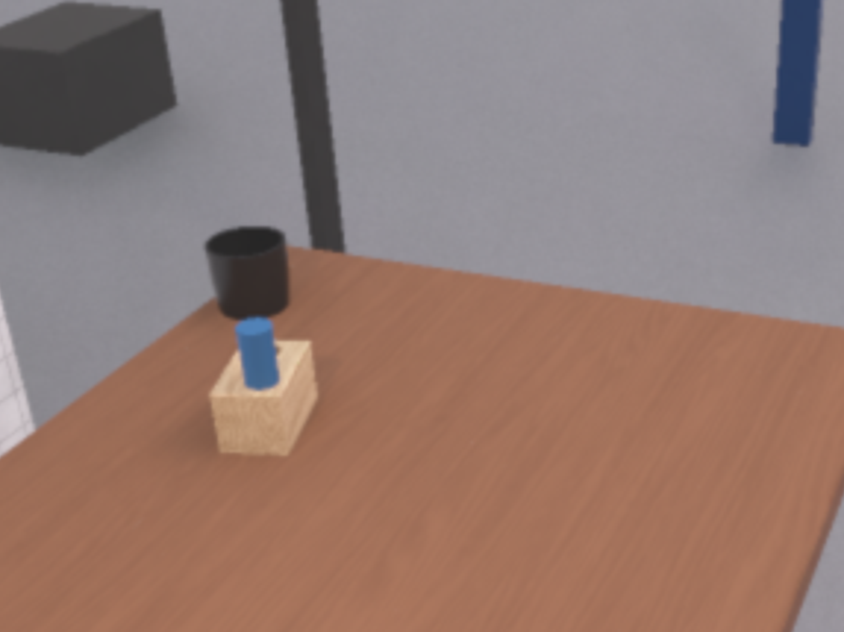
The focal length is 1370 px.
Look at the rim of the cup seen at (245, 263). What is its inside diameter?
Roughly 5.6 cm

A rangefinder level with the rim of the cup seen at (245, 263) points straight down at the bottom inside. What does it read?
Roughly 4.7 cm

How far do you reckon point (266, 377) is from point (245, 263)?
Roughly 19.4 cm

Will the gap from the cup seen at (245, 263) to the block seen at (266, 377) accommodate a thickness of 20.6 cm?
Nope

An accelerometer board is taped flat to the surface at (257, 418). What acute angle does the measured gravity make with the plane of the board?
Roughly 0°

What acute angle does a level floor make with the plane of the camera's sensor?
Roughly 64°

